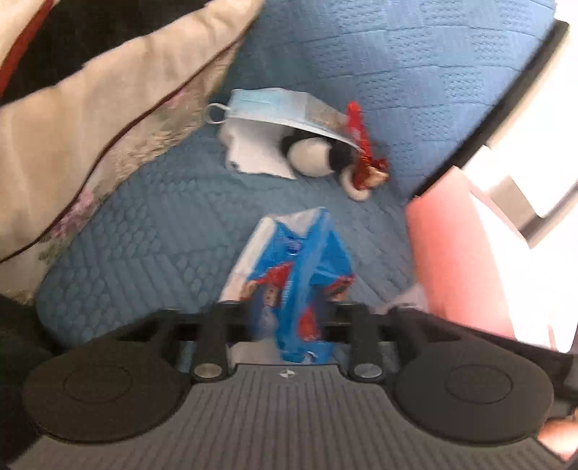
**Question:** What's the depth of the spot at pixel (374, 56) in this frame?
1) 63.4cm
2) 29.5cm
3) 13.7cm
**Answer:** 2

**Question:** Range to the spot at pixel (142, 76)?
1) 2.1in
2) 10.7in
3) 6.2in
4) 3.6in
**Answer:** 3

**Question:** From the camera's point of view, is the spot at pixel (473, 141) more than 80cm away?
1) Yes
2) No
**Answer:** 2

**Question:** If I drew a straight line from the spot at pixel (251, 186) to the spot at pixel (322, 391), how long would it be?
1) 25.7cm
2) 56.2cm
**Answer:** 1

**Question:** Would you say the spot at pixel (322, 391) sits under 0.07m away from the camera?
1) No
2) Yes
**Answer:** 2

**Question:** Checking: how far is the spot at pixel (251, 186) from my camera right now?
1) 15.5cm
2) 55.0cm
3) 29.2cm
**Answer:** 3

